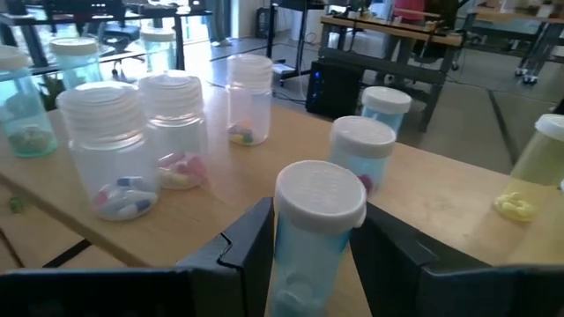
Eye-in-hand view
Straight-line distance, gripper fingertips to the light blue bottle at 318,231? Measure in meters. 0.032 meters
